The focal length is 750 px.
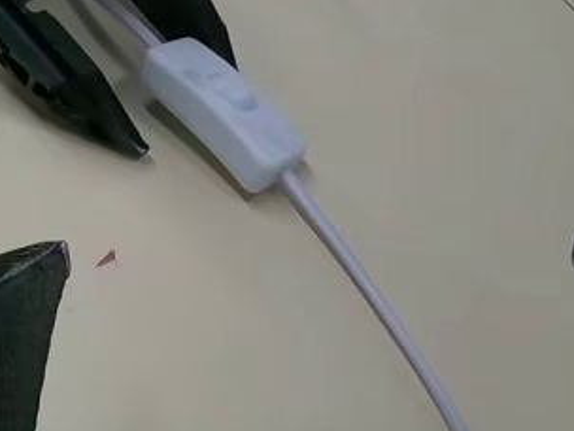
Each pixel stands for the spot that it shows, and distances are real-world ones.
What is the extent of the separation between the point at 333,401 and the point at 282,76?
0.122 metres

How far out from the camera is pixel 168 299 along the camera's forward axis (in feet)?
0.695

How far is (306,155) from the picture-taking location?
25.1 centimetres

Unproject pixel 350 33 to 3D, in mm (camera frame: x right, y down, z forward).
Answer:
(25, -71, 292)

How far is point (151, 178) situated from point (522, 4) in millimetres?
189

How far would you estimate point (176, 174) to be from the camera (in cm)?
23.7

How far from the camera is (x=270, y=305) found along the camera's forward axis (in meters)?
0.217

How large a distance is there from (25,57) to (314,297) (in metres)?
0.113

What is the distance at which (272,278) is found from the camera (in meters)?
0.222

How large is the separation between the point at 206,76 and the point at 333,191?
55 millimetres

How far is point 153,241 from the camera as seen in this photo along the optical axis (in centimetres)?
22.2

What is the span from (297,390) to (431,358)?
0.134 ft

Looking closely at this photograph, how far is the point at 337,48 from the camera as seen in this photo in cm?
28.5

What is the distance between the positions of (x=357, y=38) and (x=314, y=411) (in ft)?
0.502

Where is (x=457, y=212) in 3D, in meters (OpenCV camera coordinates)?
(0.056, -0.001, 0.248)

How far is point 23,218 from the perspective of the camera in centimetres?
21.8

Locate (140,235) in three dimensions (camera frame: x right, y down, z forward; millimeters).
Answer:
(-44, 6, 222)

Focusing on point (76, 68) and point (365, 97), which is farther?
point (365, 97)

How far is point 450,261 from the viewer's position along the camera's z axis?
0.773ft
